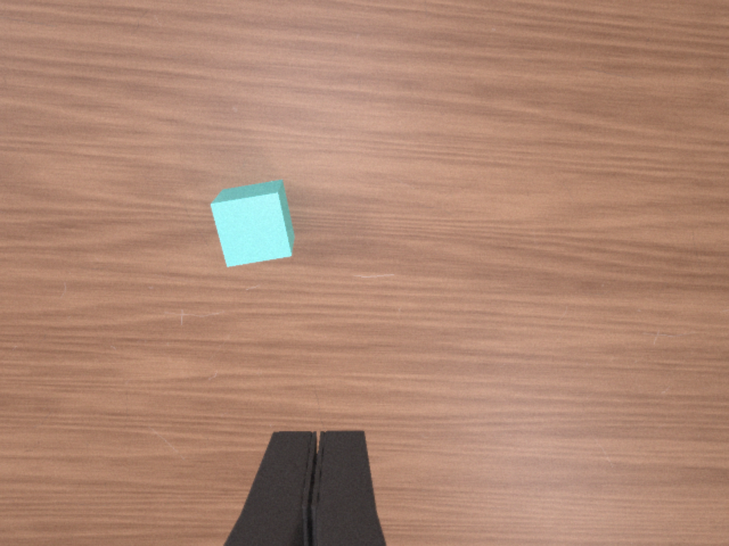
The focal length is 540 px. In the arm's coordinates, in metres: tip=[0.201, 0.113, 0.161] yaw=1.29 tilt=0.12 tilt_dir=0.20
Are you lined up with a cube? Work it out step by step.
Cube: at (254, 223)
Going straight down, the gripper lands at: (321, 282)
Gap right in the image ≈ -0.025 m
Gap up in the image ≈ 0.036 m
Image right, in the arm's axes = (cos(yaw), sin(yaw)) = (cos(1.29), sin(1.29)) = (0.277, 0.961)
Image up, in the arm's axes = (-sin(yaw), cos(yaw)) = (-0.961, 0.277)
Move = gap right × image right + gap up × image up = -0.025 × (0.277, 0.961) + 0.036 × (-0.961, 0.277) = (-0.042, -0.014) m
Target = tip + move = (0.201, 0.113) + (-0.042, -0.014) = (0.159, 0.099) m
Length of the move = √((-0.042)² + (-0.014)²) = 0.044 m
Lined up (within 0.02 m)? 0.044 ≥ 0.02, so no
